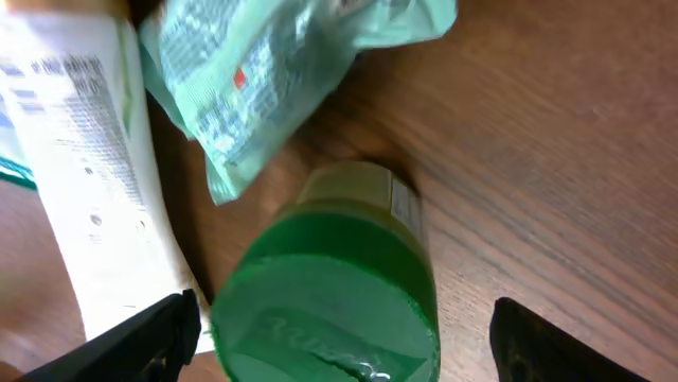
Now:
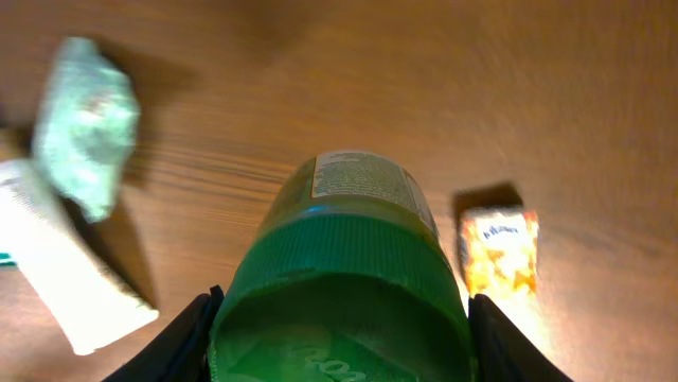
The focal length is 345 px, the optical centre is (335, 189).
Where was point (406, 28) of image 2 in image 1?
out of view
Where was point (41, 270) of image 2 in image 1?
[76, 234]
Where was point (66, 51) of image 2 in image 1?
out of view
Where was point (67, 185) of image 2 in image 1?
[189, 113]
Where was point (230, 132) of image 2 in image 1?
[534, 140]
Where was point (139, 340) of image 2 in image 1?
hidden
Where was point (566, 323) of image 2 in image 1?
out of view
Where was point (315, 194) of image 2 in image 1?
moved
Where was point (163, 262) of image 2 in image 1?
hidden
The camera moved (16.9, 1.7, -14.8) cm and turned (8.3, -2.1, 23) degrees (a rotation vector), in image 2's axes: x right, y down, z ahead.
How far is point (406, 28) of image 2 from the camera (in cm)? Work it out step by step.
In image 1: out of view, so can't triangulate
Depth by eye ≈ 26.2 cm
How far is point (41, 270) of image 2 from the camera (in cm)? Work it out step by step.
In image 1: (76, 234)
Lens distortion: small
Corrected for the turn = (76, 234) rotated by (-8.3, 2.1, -23) degrees = (131, 382)
Parallax in y = 382 − 270 = 112 px
Pixels from centre = 382 − 189 = 193 px
Depth = (focal length × move down − pixels from centre × move ahead) ÷ parallax = (345 × 1.7 − 193 × (-14.8)) ÷ 112 = (586.5 − (-2856.4)) ÷ 112 = 3442.9 ÷ 112 = 30.7 cm
